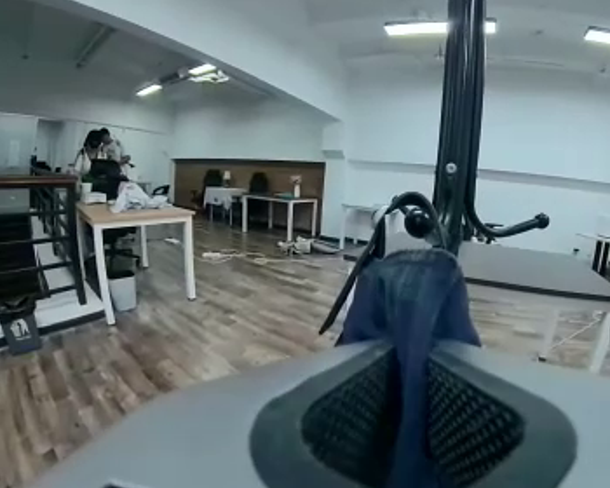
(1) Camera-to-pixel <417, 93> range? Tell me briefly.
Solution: Somewhere near 3.09 m.
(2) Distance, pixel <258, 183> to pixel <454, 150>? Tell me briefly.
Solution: Looks like 5.03 m.
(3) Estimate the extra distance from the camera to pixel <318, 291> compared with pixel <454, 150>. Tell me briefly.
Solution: 2.38 m farther.
